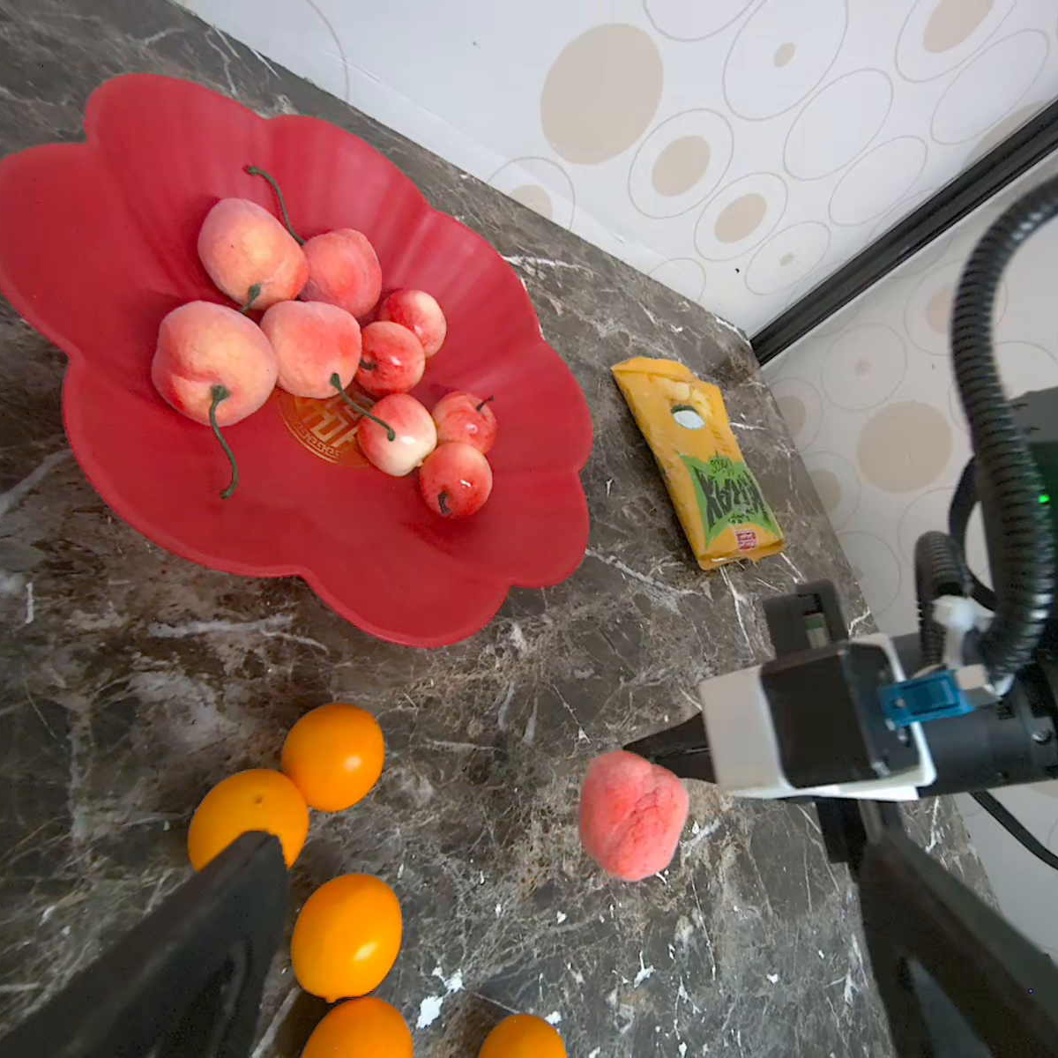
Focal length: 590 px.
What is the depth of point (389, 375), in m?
0.291
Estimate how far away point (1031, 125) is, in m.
0.630
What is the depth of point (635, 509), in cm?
43.9
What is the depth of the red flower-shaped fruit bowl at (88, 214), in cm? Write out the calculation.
Actual size ≈ 24.0 cm
Opposite edges: (125, 76), (458, 640)
Apparent size = √((458 − 125)² + (640 − 76)²) = 655 px
Depth = focal length × actual size / apparent size = 590 × 24.0 / 655 = 21.6 cm
